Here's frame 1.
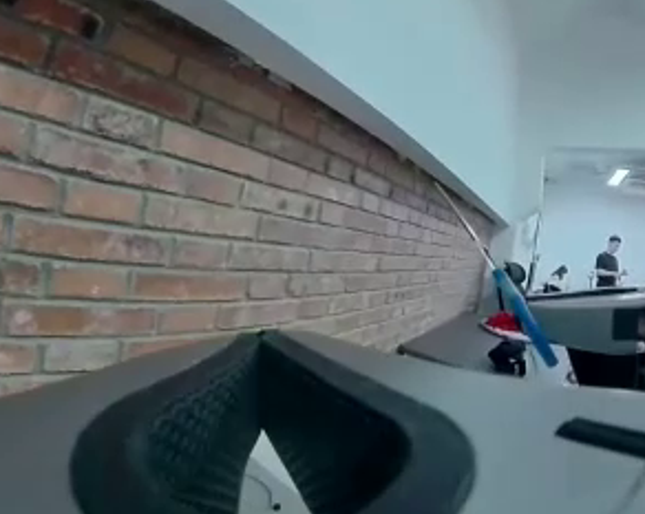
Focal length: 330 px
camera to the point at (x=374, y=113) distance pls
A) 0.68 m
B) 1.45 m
A
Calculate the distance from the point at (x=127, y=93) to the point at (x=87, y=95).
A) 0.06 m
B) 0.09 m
A
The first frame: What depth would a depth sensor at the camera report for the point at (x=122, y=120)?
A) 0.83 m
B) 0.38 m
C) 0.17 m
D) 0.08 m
B
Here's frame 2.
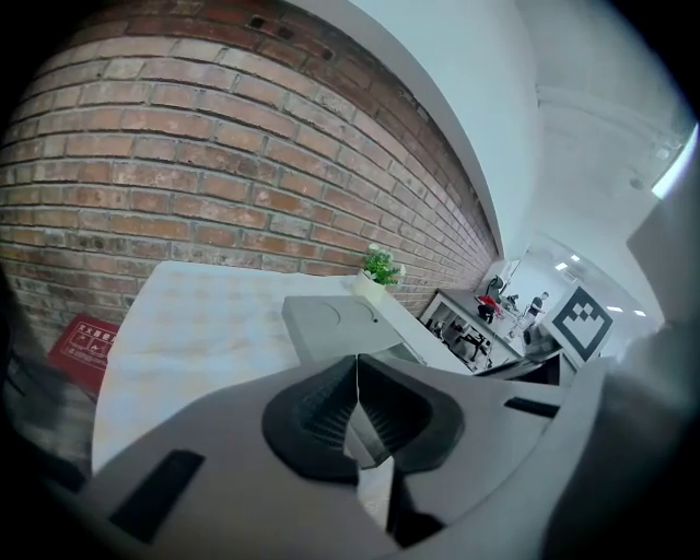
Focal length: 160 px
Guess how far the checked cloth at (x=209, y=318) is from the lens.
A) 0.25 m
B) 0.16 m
A
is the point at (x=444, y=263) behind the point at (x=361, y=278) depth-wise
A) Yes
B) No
A
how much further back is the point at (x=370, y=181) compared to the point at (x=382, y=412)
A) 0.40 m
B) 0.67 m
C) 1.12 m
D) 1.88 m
A
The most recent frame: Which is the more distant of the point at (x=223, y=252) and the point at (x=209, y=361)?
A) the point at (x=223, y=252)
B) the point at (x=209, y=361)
A
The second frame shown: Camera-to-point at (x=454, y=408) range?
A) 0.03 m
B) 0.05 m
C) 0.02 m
B
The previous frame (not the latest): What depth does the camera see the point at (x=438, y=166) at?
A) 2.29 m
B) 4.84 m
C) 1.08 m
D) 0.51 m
C
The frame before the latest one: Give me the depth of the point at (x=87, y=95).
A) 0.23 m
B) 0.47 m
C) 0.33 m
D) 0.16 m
C
